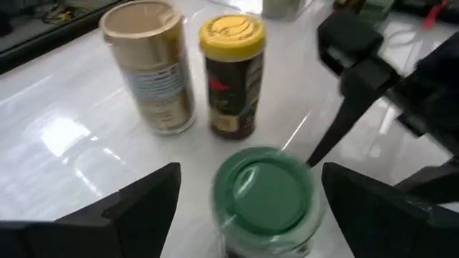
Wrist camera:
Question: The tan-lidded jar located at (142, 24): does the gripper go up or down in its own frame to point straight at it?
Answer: up

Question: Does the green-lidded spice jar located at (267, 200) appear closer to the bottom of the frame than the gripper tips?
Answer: yes

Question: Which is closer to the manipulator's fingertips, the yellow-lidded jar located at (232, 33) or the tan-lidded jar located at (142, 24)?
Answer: the yellow-lidded jar

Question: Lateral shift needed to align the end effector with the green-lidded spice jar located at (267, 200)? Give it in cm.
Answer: 0.4 cm to the right

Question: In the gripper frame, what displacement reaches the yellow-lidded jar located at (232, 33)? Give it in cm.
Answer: 1.0 cm to the left / 6.4 cm up / 7.5 cm forward

